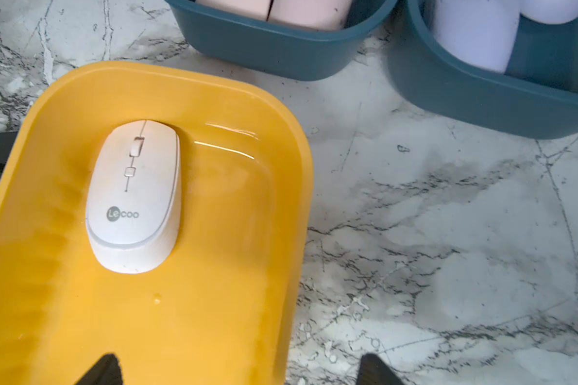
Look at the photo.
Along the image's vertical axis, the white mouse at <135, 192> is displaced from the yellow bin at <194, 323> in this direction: up.
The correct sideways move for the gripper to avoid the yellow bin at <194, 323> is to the right.
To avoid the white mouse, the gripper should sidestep right.
